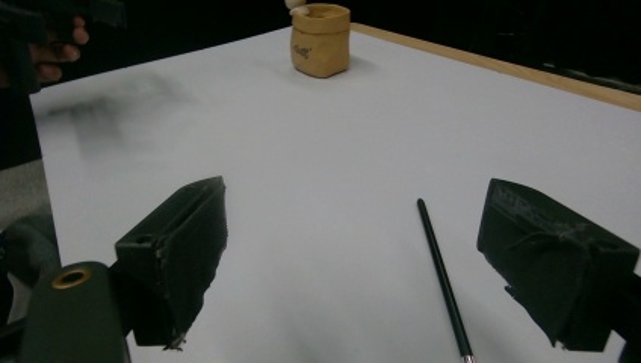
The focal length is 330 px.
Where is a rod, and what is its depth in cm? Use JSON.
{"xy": [448, 294], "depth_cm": 18.7}
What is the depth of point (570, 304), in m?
0.06
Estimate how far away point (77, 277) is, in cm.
6.3
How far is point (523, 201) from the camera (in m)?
0.07
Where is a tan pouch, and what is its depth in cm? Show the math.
Pixel: (319, 49)
Edge pixels: (292, 39), (348, 41)
Apparent size = sqrt((348 - 292)^2 + (41 - 39)^2) = 56 px
True size: about 7.4 cm
Depth = focal length * true size / apparent size = 330 * 7.4 / 56 = 43.6 cm
